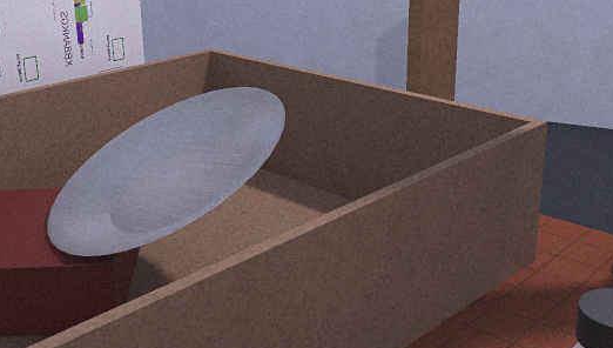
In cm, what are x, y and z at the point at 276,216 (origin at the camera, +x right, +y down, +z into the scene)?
(-2.8, 4.0, 78.3)

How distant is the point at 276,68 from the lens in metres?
0.843

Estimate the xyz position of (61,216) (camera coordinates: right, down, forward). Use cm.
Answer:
(-18.3, 3.2, 62.9)

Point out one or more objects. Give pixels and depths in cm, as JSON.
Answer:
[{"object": "plate", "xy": [166, 172], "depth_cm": 65.2}]

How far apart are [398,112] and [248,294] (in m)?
0.340

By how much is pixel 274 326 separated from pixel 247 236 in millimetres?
273

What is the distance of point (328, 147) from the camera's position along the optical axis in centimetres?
82.2

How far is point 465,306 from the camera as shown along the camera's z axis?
2.081 ft

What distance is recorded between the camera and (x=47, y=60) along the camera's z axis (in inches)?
32.91

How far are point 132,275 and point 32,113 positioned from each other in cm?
20.6

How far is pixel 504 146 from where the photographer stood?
0.620 m

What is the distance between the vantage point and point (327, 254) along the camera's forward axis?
1.621 feet

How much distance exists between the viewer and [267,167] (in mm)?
893

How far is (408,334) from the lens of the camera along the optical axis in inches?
22.95
